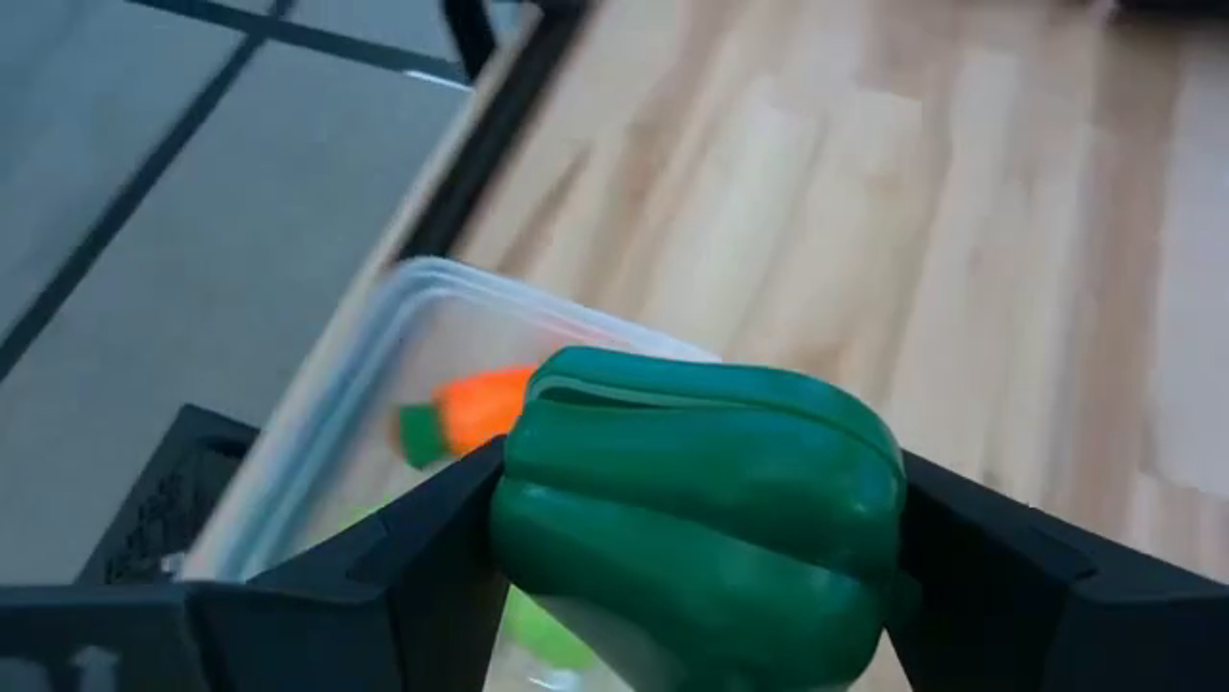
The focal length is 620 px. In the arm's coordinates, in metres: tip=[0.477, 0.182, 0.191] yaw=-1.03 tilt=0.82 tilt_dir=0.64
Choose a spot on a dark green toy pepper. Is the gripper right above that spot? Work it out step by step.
Dark green toy pepper: pixel (692, 510)
Going straight down, the gripper lands at: (677, 461)
Gap right in the image ≈ 0.002 m
Gap up in the image ≈ -0.015 m
Image right, in the arm's axes = (cos(yaw), sin(yaw)) = (cos(-1.03), sin(-1.03)) = (0.515, -0.857)
Image up, in the arm's axes = (-sin(yaw), cos(yaw)) = (0.857, 0.515)
Move = gap right × image right + gap up × image up = 0.002 × (0.515, -0.857) + (-0.015) × (0.857, 0.515) = (-0.012, -0.009) m
Target = tip + move = (0.477, 0.182) + (-0.012, -0.009) = (0.465, 0.173) m
Length of the move = √((-0.012)² + (-0.009)²) = 0.015 m
Lined up (within 0.02 m)? 0.015 < 0.02, so yes
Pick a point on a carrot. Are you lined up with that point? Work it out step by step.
Carrot: pixel (481, 404)
Going straight down, the gripper lands at: (677, 461)
Gap right in the image ≈ -0.088 m
Gap up in the image ≈ 0.071 m
Image right, in the arm's axes = (cos(yaw), sin(yaw)) = (cos(-1.03), sin(-1.03)) = (0.515, -0.857)
Image up, in the arm's axes = (-sin(yaw), cos(yaw)) = (0.857, 0.515)
Move = gap right × image right + gap up × image up = -0.088 × (0.515, -0.857) + 0.071 × (0.857, 0.515) = (0.016, 0.112) m
Target = tip + move = (0.477, 0.182) + (0.016, 0.112) = (0.493, 0.294) m
Length of the move = √(0.016² + 0.112²) = 0.113 m
Lined up (within 0.02 m)? 0.113 ≥ 0.02, so no
